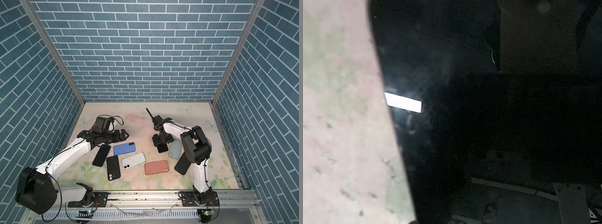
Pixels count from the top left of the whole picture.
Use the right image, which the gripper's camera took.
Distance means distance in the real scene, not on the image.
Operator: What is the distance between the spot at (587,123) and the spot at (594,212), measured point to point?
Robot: Approx. 3.7 cm.
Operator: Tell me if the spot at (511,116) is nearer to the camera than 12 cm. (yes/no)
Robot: Yes.
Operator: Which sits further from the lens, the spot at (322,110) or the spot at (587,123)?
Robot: The spot at (322,110).
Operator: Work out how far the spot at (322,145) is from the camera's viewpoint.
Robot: Approx. 10.3 cm.
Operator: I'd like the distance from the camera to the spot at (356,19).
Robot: Approx. 7.8 cm.
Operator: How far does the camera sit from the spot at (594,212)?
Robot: Approx. 8.2 cm.
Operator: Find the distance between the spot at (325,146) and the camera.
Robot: Approx. 10.3 cm.
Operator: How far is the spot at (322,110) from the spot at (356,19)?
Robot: Approx. 3.3 cm.
